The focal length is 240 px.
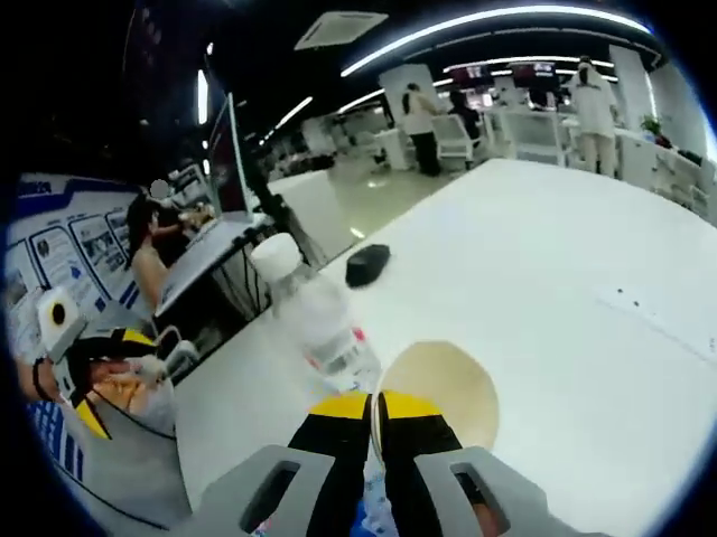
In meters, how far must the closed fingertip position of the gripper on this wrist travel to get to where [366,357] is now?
0.067

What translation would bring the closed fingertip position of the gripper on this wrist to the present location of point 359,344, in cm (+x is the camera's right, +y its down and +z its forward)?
(-1.9, -0.4, 5.4)

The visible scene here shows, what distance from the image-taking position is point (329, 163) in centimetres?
437.0

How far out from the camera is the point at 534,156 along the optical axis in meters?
1.563

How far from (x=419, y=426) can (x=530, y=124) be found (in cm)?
239.1

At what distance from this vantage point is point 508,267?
0.298 metres

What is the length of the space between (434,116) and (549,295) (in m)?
2.782

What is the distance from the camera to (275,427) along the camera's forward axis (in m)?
0.220

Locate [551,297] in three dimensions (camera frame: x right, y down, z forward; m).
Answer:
(0.229, 0.022, 0.232)

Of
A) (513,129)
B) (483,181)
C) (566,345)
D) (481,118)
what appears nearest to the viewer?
(566,345)

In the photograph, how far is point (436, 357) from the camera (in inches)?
4.42

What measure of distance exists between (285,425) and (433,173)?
3299 mm

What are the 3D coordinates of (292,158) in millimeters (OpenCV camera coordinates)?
(-1554, -2488, 4229)

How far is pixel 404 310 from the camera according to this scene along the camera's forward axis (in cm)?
30.7

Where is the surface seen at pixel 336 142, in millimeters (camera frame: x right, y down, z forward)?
(-665, -2837, 4292)

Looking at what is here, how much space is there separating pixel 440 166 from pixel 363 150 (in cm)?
202.5

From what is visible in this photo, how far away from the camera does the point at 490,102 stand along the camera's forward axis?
7.354 ft

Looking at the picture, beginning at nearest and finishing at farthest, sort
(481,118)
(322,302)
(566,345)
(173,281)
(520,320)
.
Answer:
(322,302)
(566,345)
(520,320)
(173,281)
(481,118)

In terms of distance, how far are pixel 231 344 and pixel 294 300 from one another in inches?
12.47

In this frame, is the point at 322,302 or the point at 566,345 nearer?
the point at 322,302

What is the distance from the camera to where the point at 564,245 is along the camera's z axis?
28.5 centimetres

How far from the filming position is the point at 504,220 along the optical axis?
391mm

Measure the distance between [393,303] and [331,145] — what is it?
496.9 centimetres

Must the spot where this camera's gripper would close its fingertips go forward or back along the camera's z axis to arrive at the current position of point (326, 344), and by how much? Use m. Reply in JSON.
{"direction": "forward", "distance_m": 0.037}

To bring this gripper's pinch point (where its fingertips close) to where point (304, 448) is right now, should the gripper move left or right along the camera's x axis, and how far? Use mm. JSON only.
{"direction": "left", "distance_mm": 31}

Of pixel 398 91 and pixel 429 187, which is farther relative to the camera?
pixel 398 91

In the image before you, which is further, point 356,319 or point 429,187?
point 429,187
